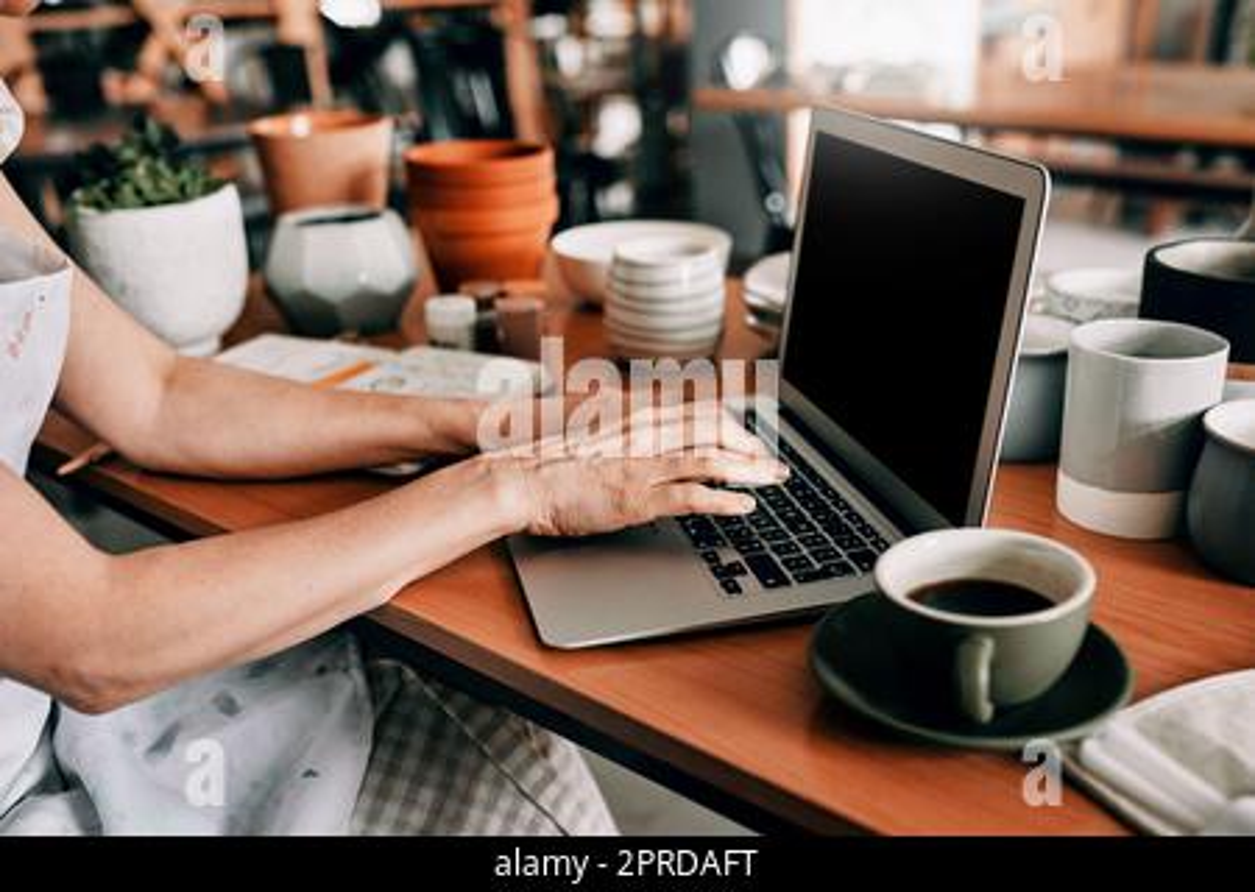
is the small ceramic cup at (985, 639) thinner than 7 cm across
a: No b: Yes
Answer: a
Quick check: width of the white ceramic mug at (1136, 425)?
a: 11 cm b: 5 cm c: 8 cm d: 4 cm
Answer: c
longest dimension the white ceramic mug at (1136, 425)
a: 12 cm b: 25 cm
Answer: a
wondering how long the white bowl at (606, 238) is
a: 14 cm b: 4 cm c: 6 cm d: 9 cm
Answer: a
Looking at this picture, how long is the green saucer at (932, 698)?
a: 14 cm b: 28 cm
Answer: a
